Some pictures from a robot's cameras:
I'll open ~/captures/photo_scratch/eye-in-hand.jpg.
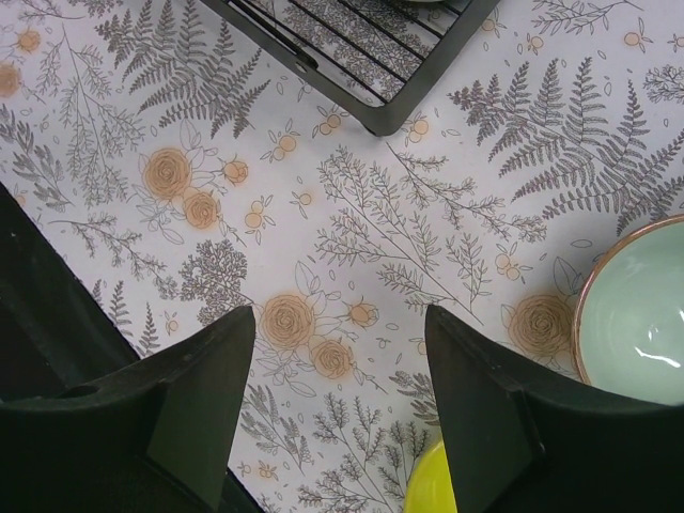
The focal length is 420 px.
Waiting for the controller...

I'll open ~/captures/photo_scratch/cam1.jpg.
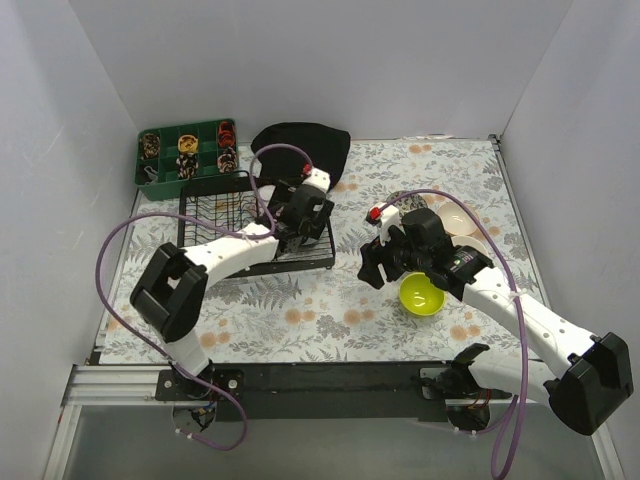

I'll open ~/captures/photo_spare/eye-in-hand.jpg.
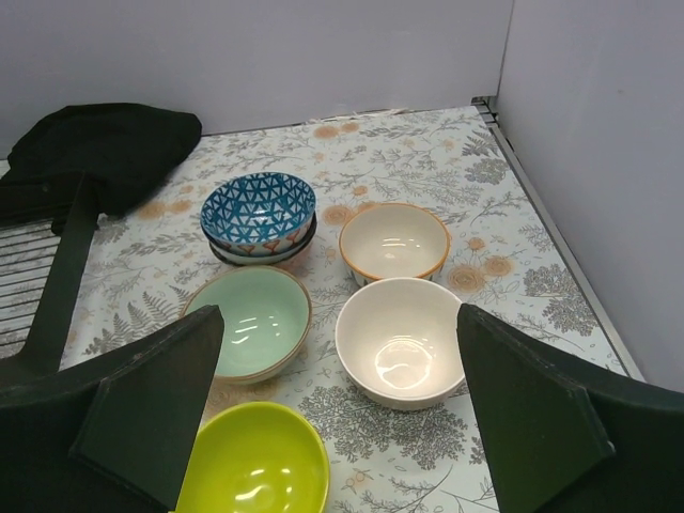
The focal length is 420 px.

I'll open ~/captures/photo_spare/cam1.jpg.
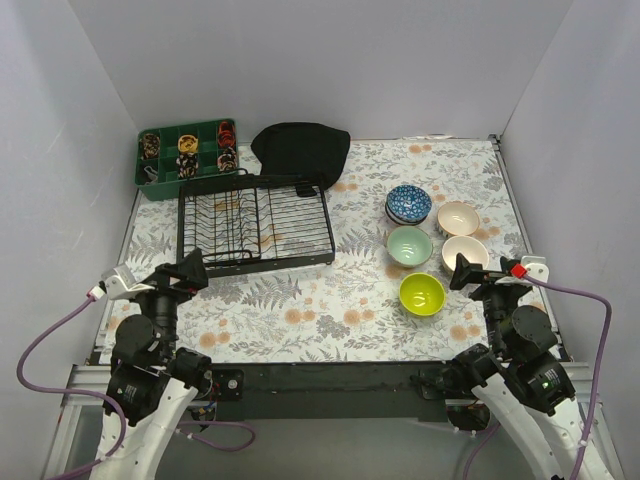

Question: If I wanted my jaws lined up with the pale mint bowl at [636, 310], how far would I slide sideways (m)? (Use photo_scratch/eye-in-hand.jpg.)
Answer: right by 0.170

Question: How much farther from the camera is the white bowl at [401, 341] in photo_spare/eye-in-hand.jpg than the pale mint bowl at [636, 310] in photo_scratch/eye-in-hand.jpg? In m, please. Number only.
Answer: 0.163

